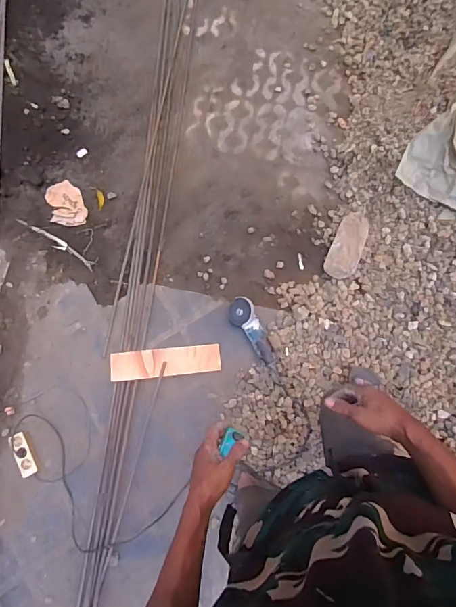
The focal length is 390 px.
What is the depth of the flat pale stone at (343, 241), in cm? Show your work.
Endpoints: (361, 212), (333, 278)
Physical span ≈ 29.3 cm
Span in the image = √((361 − 333)² + (278 − 212)²) = 72 px
Depth = focal length × physical span / span in the image = 390 × 29.3 / 72 = 158.7 cm
